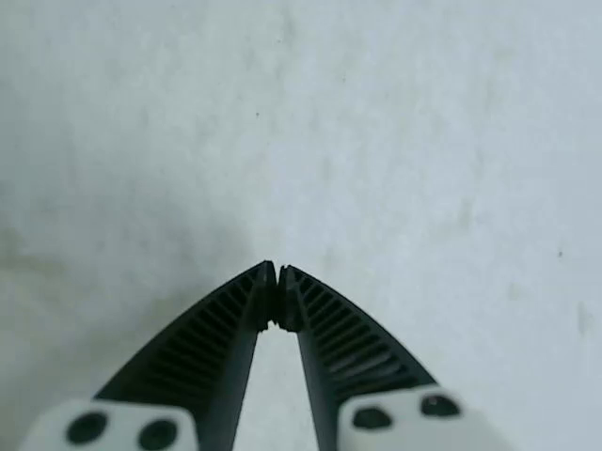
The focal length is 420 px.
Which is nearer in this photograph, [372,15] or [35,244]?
[35,244]

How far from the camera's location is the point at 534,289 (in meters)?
0.220

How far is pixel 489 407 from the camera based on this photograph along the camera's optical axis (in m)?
0.212

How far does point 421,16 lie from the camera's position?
19.2 centimetres

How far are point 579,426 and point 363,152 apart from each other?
0.653 ft

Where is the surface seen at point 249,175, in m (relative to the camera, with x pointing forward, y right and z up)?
(0.158, -0.022, 0.019)

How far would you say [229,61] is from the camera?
15.7 cm

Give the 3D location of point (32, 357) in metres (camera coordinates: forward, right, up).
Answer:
(0.133, -0.087, -0.041)

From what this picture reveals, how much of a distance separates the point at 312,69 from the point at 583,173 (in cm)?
16.0

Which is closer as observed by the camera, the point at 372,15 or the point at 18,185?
the point at 18,185

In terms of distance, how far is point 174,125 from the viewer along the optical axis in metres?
0.149

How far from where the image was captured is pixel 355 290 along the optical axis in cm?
18.0

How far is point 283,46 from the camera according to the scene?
165 millimetres

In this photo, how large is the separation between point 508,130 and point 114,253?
18.3cm

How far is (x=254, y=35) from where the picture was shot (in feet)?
0.530

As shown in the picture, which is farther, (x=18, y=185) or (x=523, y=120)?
(x=523, y=120)

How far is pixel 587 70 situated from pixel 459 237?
4.74 inches

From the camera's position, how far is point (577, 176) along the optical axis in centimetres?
22.6

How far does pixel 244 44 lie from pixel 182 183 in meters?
0.058

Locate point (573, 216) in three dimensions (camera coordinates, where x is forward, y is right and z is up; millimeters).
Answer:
(228, 141, 5)

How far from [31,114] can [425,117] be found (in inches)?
5.90
